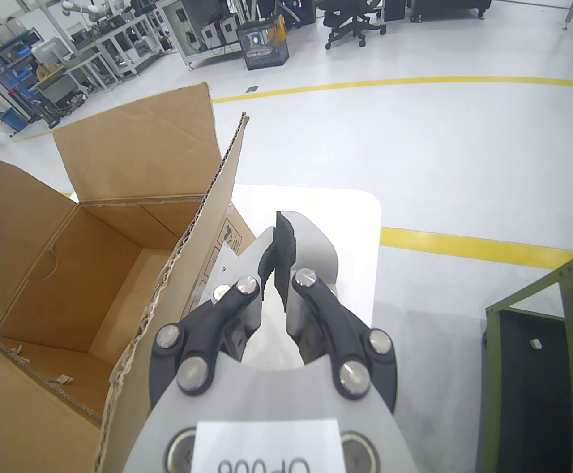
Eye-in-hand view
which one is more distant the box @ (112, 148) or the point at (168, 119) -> the box @ (112, 148)
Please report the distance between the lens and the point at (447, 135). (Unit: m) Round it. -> 1.20 m, roughly.
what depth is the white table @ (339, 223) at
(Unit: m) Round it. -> 0.38 m or so.
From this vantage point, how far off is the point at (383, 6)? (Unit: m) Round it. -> About 2.30 m.
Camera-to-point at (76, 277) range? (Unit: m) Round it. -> Close to 0.36 m.
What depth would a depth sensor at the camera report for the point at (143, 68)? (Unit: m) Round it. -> About 3.94 m.
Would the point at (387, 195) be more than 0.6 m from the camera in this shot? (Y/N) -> Y.
